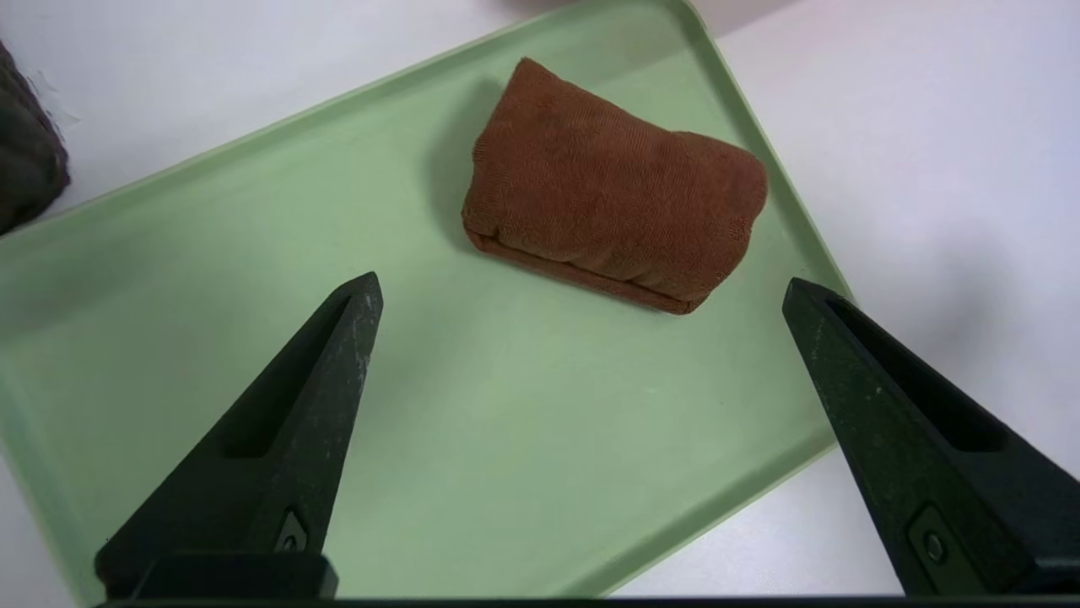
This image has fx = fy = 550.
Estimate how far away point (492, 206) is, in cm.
23.1
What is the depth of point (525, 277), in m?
0.28
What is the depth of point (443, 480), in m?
0.26
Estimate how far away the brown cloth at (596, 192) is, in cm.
23.4
